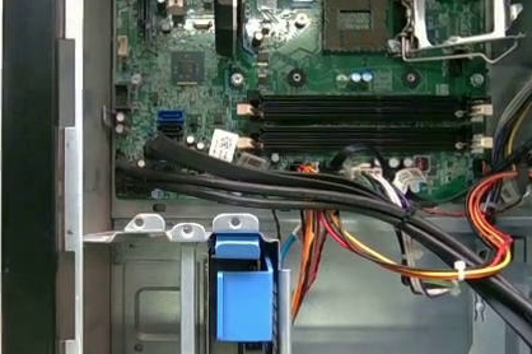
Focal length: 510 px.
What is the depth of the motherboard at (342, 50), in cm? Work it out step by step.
Actual span ~ 23.0 cm
Endpoints: (115, 45), (468, 53)
Span in the image = sqrt((468 - 115)**2 + (53 - 45)**2) = 353 px
Depth = focal length * actual span / span in the image = 510 * 23.0 / 353 = 33.2 cm
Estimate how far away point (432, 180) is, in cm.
33.1
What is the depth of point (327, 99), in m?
0.326
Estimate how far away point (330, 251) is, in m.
0.349
